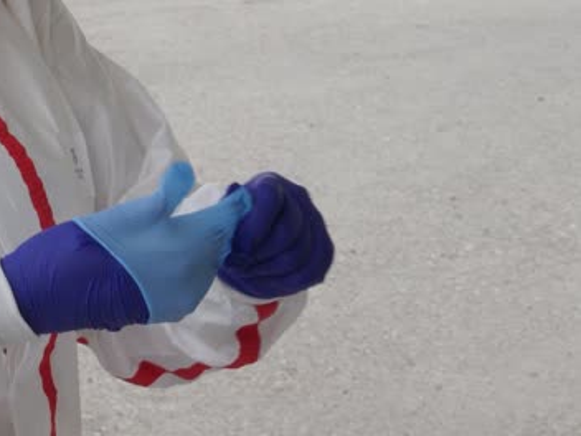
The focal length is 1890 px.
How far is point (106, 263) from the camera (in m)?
1.573
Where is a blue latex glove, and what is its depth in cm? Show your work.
Position in the image: (124, 260)
Endpoints: (15, 299), (250, 207)
Size in pixels = √((250 - 15)² + (299 - 207)²) = 252 px
Actual size ≈ 21.0 cm
Depth = focal length × actual size / size in pixels = 1890 × 21.0 / 252 = 157.5 cm
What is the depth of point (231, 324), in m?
1.868
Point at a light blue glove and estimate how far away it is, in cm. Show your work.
Position in the image: (169, 243)
Endpoints: (118, 260), (250, 208)
Size in pixels = √((250 - 118)² + (260 - 208)²) = 142 px
Actual size ≈ 11.9 cm
Depth = focal length × actual size / size in pixels = 1890 × 11.9 / 142 = 158.4 cm
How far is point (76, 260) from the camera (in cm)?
156.5
